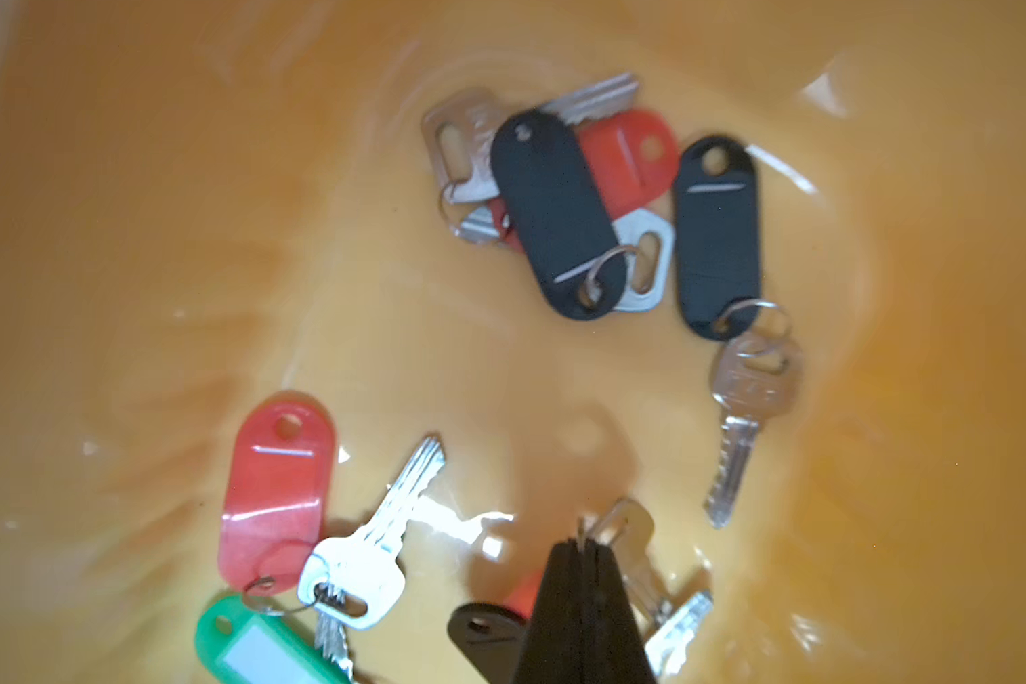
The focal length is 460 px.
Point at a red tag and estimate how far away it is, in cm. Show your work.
Position in the image: (282, 463)
Endpoints: (257, 593), (294, 399)
Size in pixels = √((294 − 257)² + (593 − 399)²) = 197 px
True size ≈ 5.0 cm
Depth = focal length × true size / size in pixels = 460 × 5.0 / 197 = 11.7 cm
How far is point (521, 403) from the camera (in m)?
0.121
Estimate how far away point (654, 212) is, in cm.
11.7
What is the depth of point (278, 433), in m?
0.115
